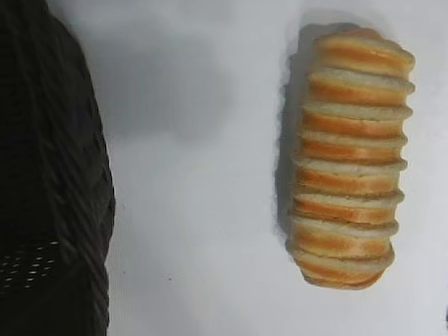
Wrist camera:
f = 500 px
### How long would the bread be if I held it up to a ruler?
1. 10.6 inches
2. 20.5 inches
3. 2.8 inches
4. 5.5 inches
4. 5.5 inches

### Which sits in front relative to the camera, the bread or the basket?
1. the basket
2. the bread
2. the bread

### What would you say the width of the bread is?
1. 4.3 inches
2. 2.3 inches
2. 2.3 inches

